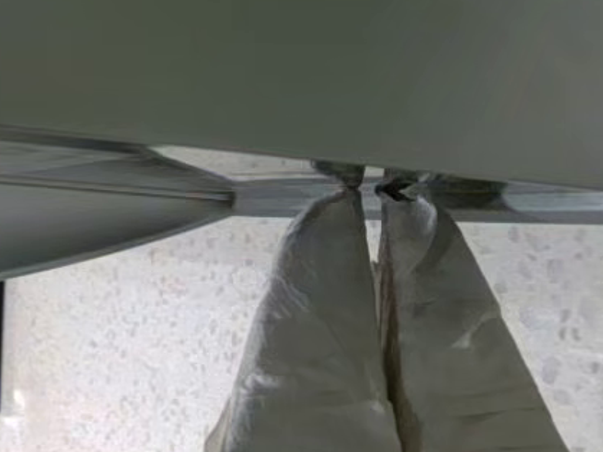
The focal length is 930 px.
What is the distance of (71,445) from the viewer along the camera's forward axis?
0.379 metres

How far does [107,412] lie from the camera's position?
341 millimetres

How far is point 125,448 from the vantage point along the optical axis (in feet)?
1.054

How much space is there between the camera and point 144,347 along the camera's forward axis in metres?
0.311

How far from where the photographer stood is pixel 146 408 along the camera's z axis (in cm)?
30.6

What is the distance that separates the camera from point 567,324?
156mm

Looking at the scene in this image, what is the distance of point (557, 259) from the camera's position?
158mm
